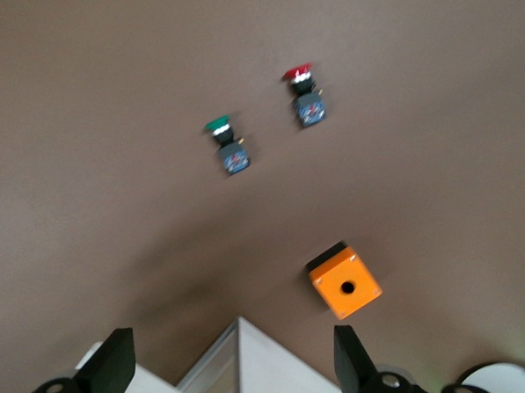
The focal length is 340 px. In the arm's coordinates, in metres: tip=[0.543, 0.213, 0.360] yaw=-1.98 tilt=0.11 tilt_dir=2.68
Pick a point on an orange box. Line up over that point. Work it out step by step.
Orange box: pixel (339, 275)
Where the gripper would land: (248, 193)
Offset right in the picture ≈ 0.129 m
Offset up in the picture ≈ -0.110 m
Picture right, in the arm's axes = (cos(yaw), sin(yaw)) = (cos(-1.98), sin(-1.98)) = (-0.398, -0.917)
Picture up, in the arm's axes = (-sin(yaw), cos(yaw)) = (0.917, -0.398)
Move = offset right * picture right + offset up * picture up = 0.129 * (-0.398, -0.917) + (-0.110) * (0.917, -0.398) = (-0.152, -0.075) m
New position = tip + move = (0.543, 0.213) + (-0.152, -0.075) = (0.391, 0.138) m
Distance to move = sqrt((-0.152)^2 + (-0.075)^2) = 0.169 m
Lined up before moving (within 0.02 m)? 0.169 >= 0.02, so no
